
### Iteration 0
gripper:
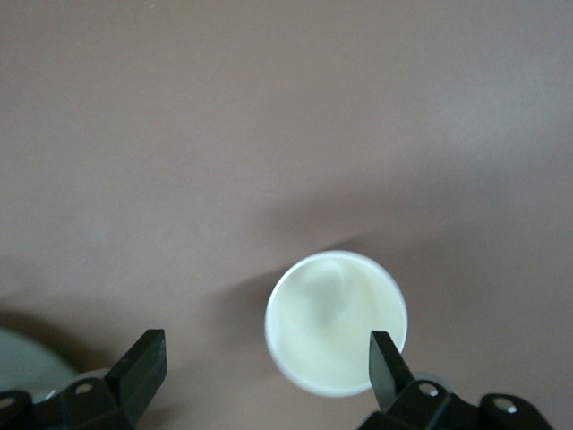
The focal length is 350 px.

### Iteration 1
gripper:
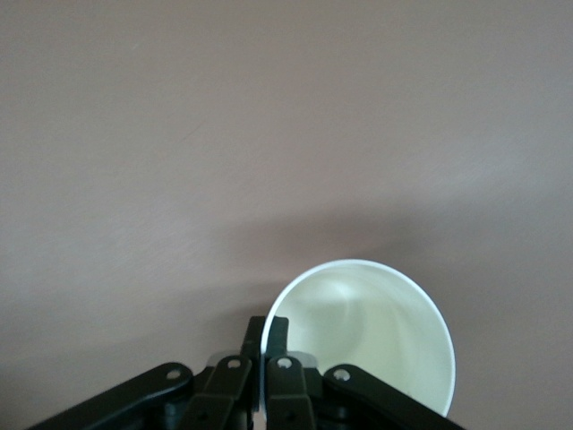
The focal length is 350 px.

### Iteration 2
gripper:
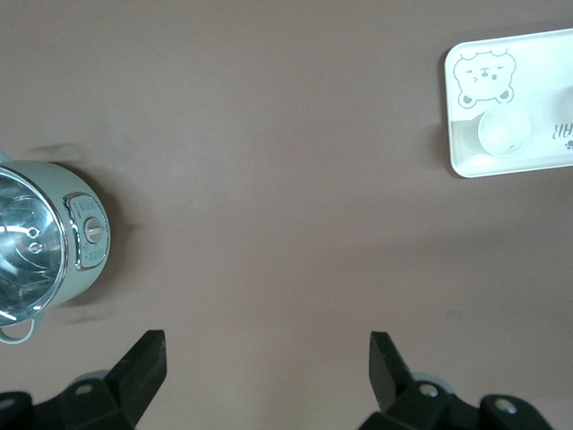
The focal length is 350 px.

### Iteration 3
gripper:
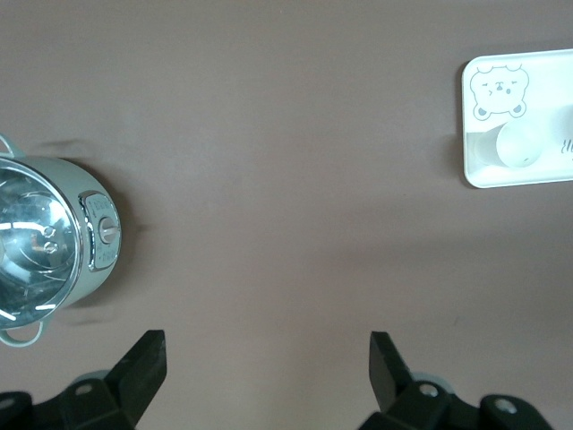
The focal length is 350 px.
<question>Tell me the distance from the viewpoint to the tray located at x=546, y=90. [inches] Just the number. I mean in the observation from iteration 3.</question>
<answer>23.5</answer>
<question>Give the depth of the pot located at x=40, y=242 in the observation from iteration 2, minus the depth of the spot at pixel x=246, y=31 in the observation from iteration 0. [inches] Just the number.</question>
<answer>11.5</answer>
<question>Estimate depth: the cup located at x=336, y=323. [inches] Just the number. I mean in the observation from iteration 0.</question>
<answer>10.6</answer>
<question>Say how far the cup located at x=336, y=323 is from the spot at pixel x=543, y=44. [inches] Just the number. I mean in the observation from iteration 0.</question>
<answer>10.9</answer>
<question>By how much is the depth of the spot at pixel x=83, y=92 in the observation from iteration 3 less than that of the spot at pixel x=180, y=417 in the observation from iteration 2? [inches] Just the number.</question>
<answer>3.6</answer>
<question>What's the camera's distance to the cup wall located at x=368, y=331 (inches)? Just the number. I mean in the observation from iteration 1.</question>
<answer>8.2</answer>
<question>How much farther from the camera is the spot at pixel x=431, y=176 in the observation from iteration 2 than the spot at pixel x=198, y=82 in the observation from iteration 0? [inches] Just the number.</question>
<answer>13.0</answer>
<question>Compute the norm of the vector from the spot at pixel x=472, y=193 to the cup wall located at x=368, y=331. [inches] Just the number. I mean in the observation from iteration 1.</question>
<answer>5.2</answer>
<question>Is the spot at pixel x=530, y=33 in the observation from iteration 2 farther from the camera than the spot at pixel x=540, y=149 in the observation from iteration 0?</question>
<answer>yep</answer>
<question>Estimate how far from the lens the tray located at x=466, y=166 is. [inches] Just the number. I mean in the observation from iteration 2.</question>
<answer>23.4</answer>
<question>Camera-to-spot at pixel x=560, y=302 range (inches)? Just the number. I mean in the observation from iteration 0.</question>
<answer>10.9</answer>
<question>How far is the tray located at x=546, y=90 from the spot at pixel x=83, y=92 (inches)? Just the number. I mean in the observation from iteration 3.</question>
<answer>31.1</answer>
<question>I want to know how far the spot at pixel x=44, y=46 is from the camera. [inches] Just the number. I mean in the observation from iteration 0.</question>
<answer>10.7</answer>
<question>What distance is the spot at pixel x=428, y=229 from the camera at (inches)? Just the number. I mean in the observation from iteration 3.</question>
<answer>24.5</answer>
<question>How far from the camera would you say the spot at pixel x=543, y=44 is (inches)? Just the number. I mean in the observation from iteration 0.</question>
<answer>10.9</answer>
